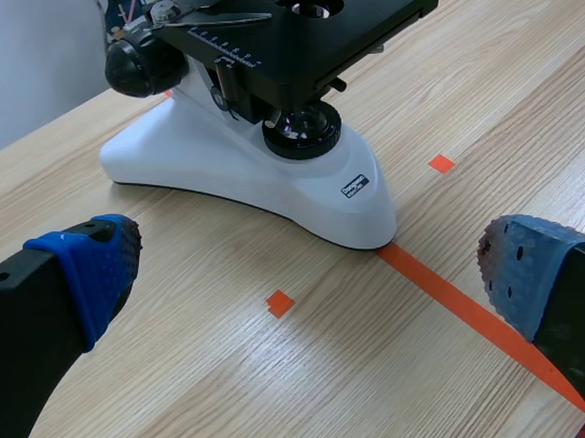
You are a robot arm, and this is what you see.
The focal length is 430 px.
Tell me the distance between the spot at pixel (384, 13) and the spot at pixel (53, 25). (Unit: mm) around 1394 mm
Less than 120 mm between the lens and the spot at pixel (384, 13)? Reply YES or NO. NO
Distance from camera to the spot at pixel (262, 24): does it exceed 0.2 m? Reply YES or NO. YES
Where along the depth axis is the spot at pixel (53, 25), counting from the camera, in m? around 1.292 m
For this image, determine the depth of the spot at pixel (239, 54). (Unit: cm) around 23.8 cm
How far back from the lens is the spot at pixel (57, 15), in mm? around 1295 mm
